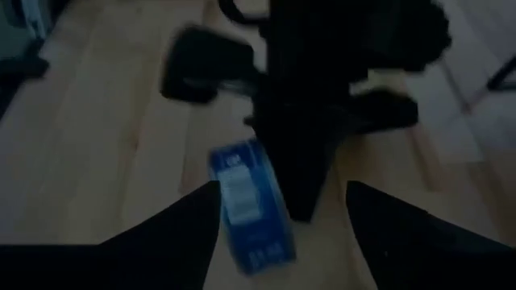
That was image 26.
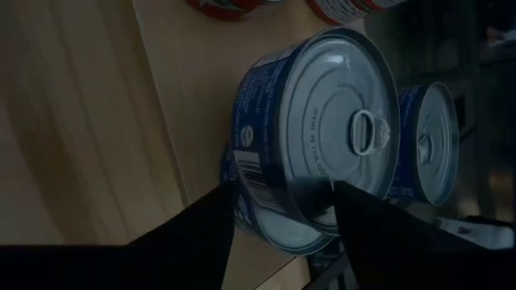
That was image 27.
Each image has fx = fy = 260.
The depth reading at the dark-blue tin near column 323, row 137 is 104 mm.
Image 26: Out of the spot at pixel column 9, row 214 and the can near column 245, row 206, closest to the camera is the can near column 245, row 206.
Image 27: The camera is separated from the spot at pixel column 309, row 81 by 100 mm.
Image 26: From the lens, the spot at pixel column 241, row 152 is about 155 mm away.
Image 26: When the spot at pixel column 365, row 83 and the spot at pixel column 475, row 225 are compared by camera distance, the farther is the spot at pixel column 365, row 83.
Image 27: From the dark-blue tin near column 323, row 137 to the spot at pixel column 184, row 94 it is 75 mm.
